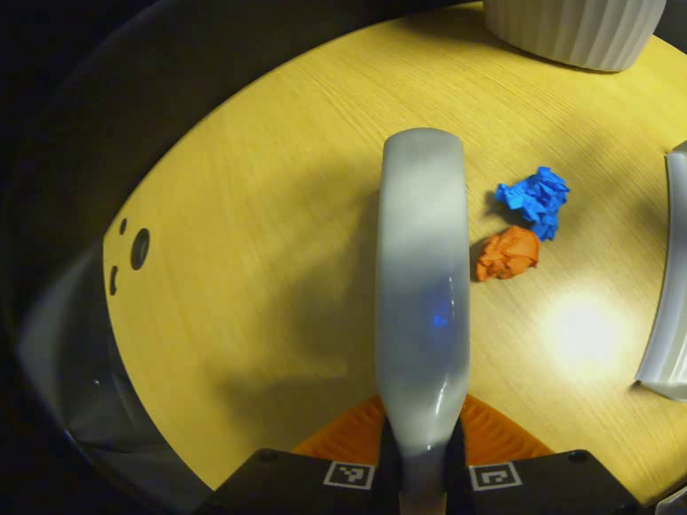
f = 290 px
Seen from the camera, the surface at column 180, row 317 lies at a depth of 244 millimeters.
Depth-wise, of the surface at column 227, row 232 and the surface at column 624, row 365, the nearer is the surface at column 624, row 365.
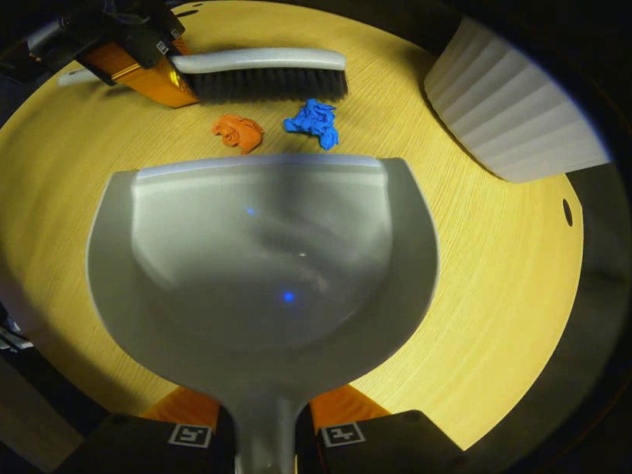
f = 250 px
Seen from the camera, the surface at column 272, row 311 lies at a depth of 149 millimeters.
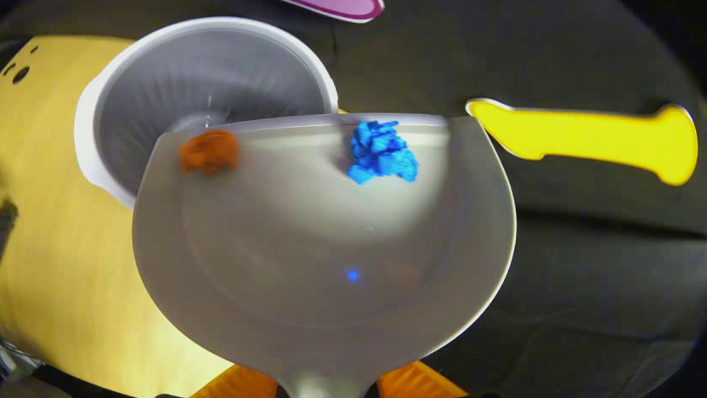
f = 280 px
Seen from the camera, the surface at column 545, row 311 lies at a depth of 460 millimeters.
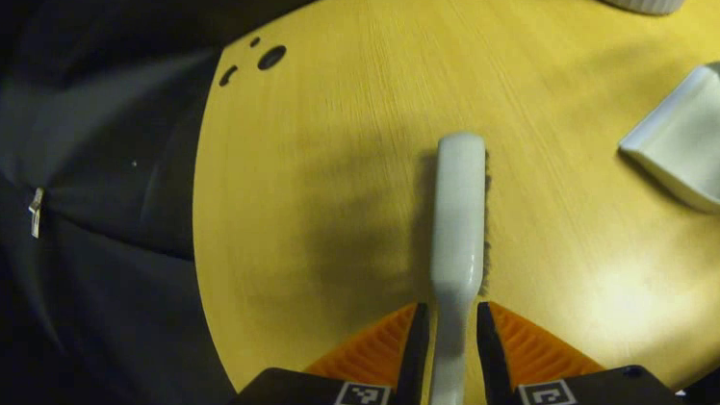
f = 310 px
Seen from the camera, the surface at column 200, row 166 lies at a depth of 399 millimeters.
